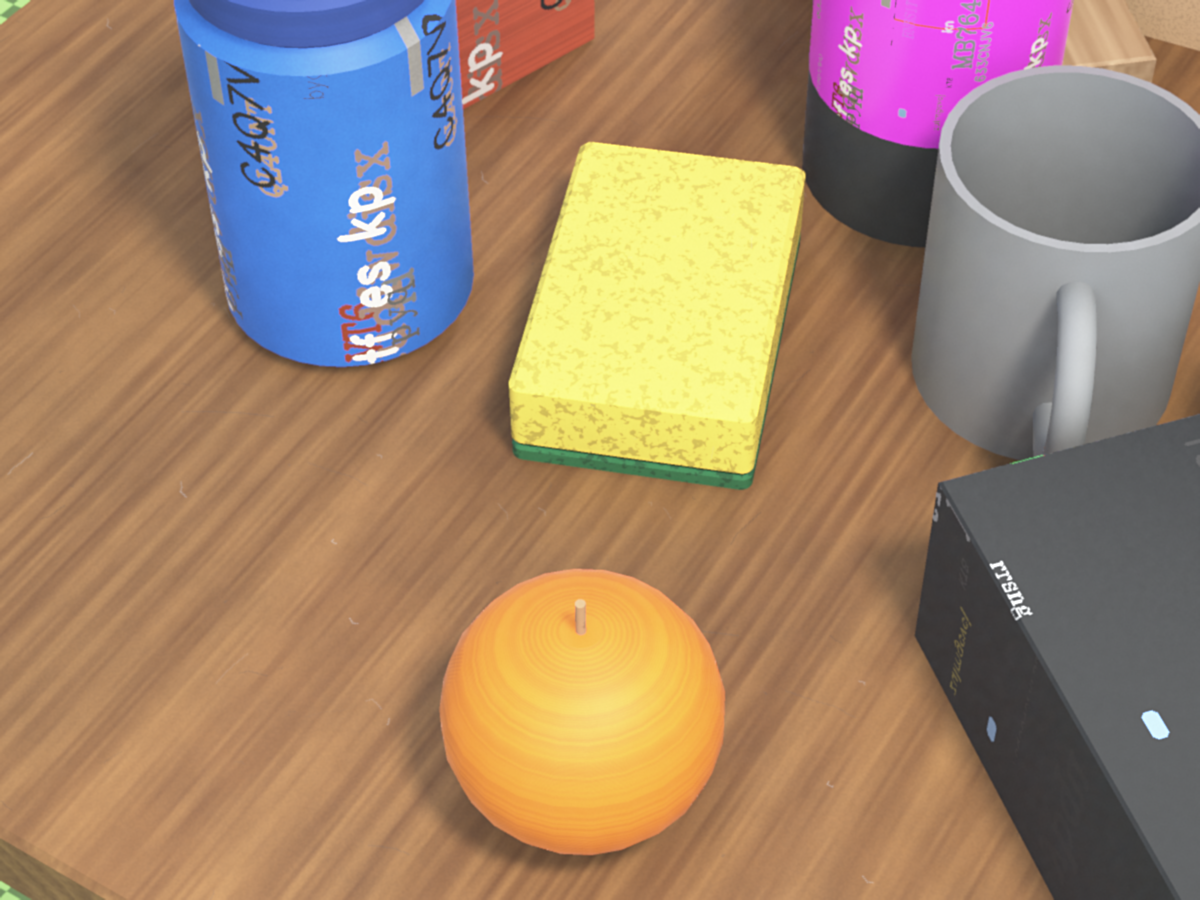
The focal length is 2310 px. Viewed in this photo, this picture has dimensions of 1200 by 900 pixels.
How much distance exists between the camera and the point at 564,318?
0.647 meters

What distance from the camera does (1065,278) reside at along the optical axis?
0.598 m

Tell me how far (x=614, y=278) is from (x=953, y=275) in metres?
0.098

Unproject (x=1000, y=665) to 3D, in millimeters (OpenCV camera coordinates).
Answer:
(96, 52, 552)

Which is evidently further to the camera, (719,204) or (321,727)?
(719,204)

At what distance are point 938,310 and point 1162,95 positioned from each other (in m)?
0.084

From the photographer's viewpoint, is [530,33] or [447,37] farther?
[530,33]

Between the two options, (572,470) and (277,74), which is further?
(572,470)

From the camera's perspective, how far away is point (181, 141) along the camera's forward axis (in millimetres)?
747

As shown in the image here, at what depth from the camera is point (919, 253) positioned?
70.9cm

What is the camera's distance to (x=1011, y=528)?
553 millimetres

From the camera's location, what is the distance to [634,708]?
525mm

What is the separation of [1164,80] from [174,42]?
0.331m

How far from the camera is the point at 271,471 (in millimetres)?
651

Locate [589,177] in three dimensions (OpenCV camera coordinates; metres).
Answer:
(-0.003, -0.081, 0.687)

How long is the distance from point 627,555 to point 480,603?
1.68 inches

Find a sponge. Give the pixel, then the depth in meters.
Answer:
(659, 316), 0.648 meters

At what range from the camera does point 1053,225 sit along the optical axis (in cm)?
68.0
